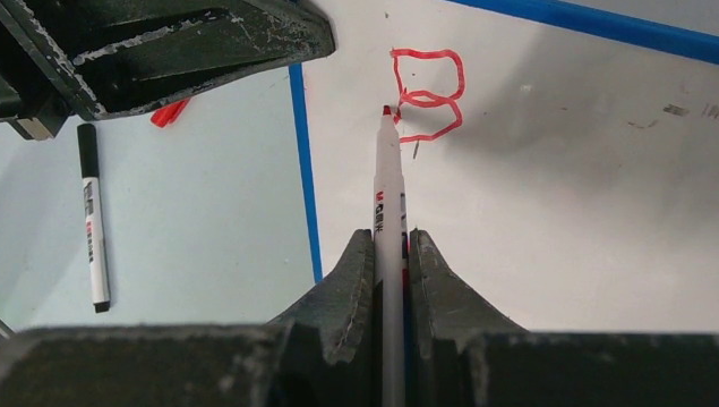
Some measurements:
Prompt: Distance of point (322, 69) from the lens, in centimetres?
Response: 17.3

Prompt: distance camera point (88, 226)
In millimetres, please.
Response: 371

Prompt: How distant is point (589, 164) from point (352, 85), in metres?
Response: 0.086

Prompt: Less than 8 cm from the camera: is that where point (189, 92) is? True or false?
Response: false

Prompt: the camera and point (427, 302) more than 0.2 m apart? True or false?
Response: false

